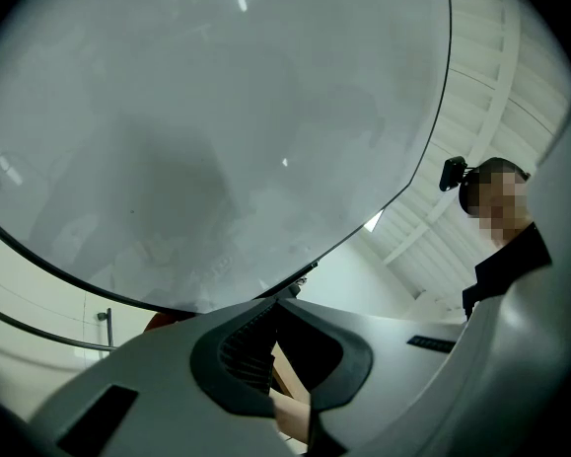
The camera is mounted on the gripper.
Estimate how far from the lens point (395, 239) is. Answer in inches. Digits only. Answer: 87.6
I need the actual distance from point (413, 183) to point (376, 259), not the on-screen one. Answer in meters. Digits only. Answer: 1.609
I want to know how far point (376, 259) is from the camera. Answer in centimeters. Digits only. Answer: 259.6
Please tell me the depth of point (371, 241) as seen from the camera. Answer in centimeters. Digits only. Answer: 278.2
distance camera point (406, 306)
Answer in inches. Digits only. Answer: 80.7
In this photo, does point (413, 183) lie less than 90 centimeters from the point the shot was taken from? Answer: nope
